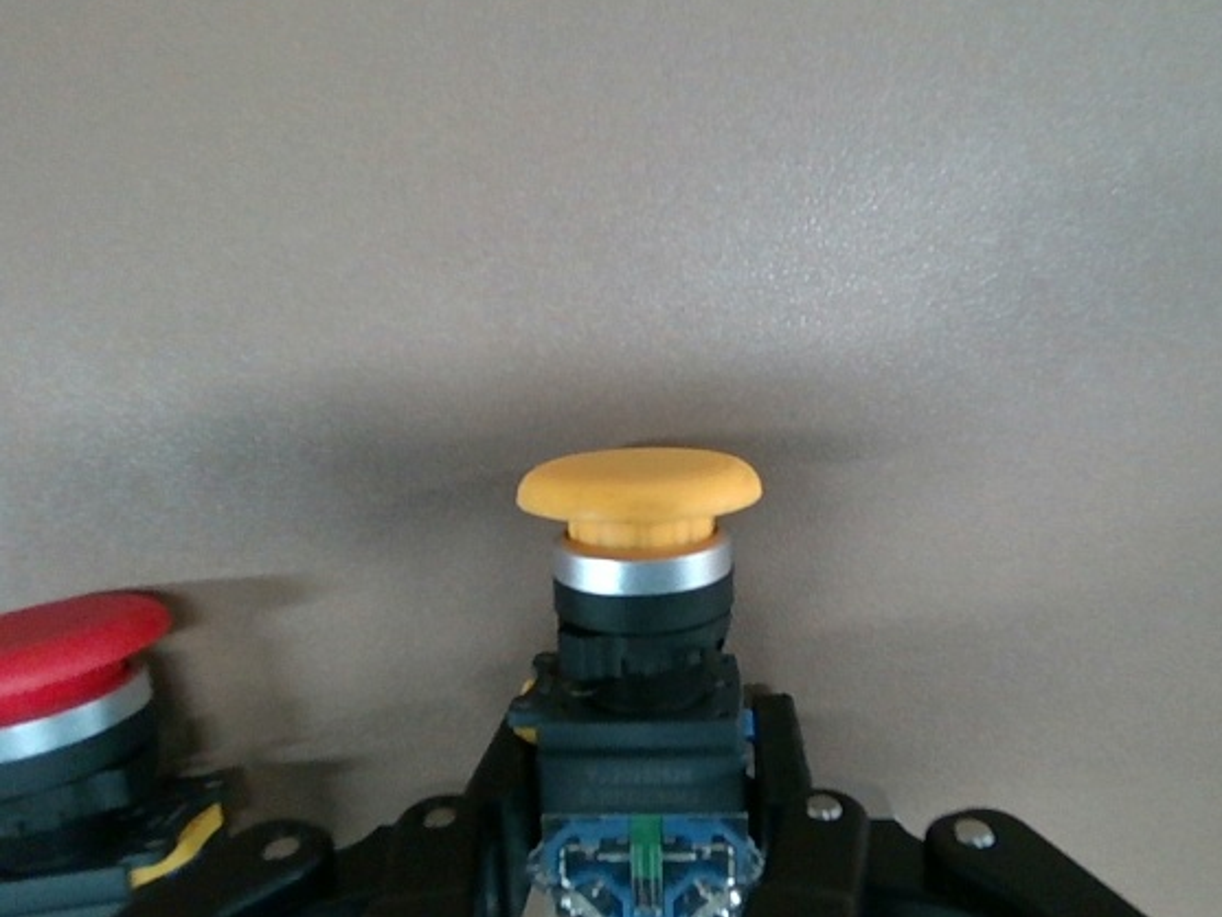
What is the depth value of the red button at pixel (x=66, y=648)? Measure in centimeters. 13.6cm
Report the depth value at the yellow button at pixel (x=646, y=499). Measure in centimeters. 13.0cm
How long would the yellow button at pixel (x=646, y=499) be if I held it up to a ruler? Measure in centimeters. 3.9cm
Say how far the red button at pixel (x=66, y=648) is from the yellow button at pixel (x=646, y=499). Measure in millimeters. 98mm
